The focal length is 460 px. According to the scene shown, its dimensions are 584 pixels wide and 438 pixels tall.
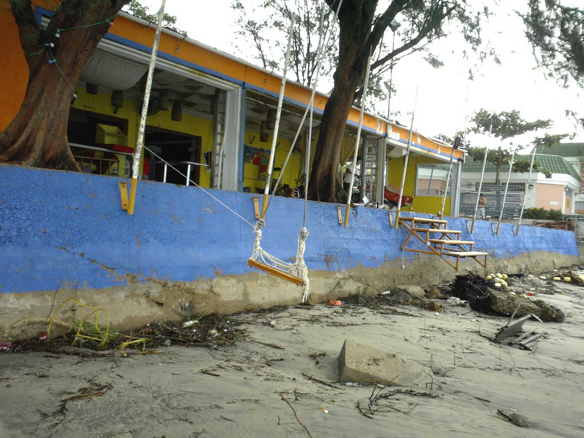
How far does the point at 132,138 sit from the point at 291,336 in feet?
22.6

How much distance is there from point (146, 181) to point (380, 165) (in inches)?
321

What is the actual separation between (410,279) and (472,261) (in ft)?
12.6

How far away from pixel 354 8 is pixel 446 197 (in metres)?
10.6

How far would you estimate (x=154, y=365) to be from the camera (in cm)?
349

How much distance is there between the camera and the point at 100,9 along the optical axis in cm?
439

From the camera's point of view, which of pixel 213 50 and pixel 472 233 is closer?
pixel 213 50

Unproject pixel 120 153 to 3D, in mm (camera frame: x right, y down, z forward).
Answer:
(-2535, -976, 6836)

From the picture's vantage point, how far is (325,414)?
2838mm

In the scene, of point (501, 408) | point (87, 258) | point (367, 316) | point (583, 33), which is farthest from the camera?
point (583, 33)

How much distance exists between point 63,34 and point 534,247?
1496 centimetres

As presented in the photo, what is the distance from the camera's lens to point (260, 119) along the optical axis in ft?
37.3

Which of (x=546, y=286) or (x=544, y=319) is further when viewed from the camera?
(x=546, y=286)

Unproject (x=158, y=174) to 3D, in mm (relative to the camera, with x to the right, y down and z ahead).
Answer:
(-3236, -1068, 11203)

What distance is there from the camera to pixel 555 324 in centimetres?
682

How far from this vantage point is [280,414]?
2801mm

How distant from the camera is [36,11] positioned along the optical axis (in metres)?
5.56

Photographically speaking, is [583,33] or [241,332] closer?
[241,332]

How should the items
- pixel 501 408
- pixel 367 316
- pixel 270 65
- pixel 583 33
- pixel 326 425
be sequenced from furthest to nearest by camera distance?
pixel 270 65, pixel 583 33, pixel 367 316, pixel 501 408, pixel 326 425

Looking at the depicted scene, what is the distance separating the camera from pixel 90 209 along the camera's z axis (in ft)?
14.0

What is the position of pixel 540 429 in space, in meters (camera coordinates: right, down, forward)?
(1.61, 1.37, 3.00)

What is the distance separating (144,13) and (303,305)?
979 cm

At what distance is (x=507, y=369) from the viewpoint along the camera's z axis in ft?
14.3
